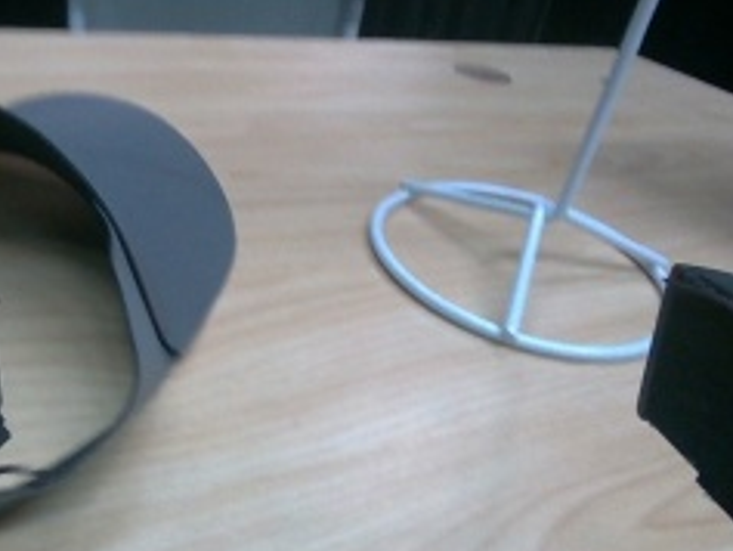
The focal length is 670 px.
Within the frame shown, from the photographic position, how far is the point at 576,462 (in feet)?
0.72

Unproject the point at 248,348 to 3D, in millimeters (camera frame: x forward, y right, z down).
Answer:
(228, -41, 25)

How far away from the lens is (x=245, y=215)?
302 mm

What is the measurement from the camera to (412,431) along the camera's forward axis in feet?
0.70

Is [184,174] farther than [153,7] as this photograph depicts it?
No

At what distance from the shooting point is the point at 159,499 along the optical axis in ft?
0.56

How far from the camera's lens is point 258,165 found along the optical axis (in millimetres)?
347

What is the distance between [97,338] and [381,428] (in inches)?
3.88

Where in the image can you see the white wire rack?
(514,270)

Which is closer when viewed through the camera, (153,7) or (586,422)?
(586,422)

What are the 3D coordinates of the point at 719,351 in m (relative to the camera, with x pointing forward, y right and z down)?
(0.087, 0.041, 0.009)

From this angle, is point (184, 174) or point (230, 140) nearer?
point (184, 174)

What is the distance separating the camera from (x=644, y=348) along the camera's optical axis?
0.28m

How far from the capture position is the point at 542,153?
1.468 ft

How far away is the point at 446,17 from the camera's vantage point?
2531mm

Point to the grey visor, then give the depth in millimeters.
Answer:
[128, 187], 250 millimeters

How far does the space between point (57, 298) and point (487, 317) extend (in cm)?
16.5

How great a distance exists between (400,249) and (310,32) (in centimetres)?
174.0

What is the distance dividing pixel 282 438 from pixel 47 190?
6.70 inches
